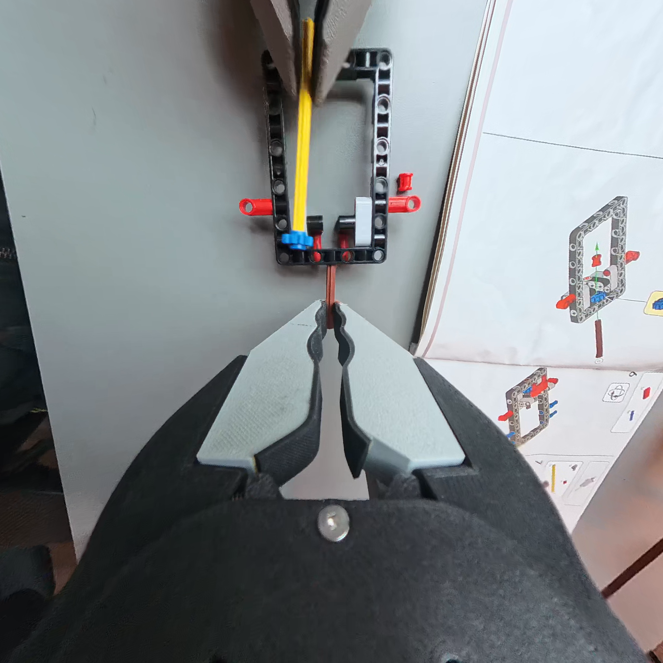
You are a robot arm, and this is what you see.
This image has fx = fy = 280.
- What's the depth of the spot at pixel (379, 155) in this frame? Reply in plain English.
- The spot at pixel (379, 155) is at a depth of 5.1 inches.
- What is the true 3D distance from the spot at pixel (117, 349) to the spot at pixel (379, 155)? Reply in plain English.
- A straight line from the spot at pixel (117, 349) to the spot at pixel (379, 155) would be 7.8 inches long.
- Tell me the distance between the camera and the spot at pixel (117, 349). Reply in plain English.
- Seen from the camera, the spot at pixel (117, 349) lies at a depth of 7.3 inches.
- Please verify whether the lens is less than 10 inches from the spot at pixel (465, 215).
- Yes.
